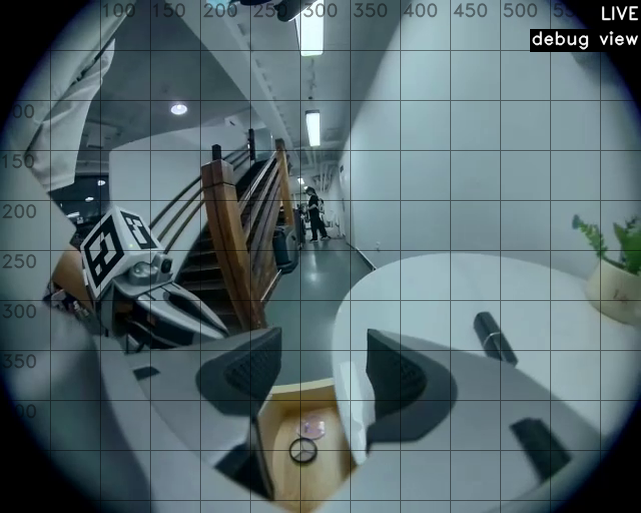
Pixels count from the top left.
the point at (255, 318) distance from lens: 105cm
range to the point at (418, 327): 16cm
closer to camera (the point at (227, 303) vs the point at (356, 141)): the point at (227, 303)
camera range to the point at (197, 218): 208cm
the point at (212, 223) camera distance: 82cm
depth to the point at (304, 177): 430cm
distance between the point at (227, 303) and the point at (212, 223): 91cm
